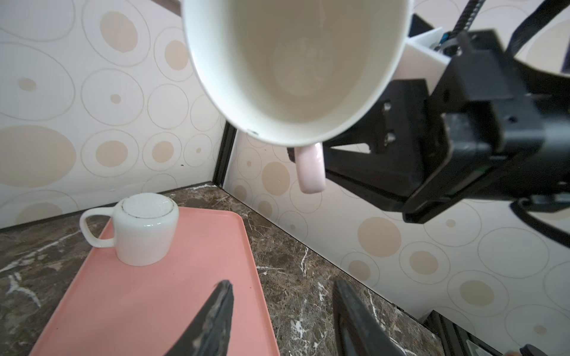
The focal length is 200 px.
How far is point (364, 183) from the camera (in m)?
0.125
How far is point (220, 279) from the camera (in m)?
0.363
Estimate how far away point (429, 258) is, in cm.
48.1
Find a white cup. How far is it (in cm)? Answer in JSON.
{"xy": [143, 215], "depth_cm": 31.1}
